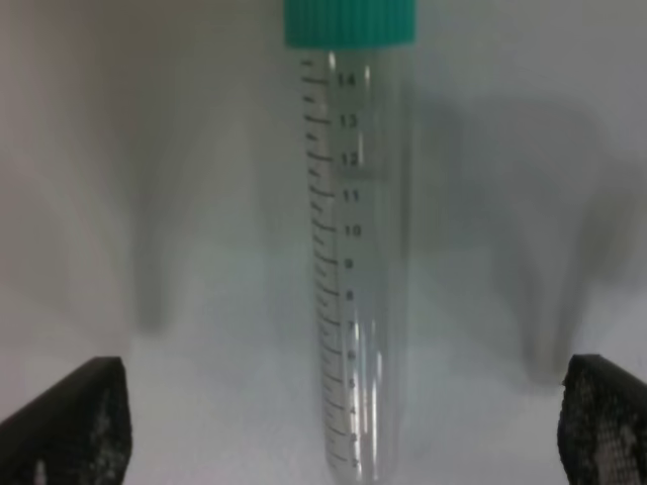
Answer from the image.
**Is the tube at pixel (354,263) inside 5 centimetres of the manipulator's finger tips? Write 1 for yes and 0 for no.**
1

